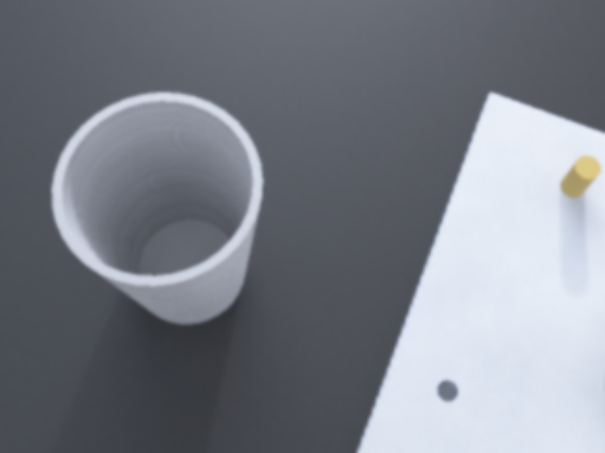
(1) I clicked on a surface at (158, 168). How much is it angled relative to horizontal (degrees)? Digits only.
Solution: 84
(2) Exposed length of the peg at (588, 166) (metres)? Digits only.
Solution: 0.021
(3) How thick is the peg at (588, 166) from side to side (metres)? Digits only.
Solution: 0.011
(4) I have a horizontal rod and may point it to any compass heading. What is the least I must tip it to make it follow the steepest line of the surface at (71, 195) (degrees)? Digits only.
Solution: 83
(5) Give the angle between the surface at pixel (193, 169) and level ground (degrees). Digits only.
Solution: 84
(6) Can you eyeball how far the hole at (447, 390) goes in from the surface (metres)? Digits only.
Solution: 0.010
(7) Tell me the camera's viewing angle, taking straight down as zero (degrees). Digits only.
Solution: 20
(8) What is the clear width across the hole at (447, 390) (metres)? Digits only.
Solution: 0.009
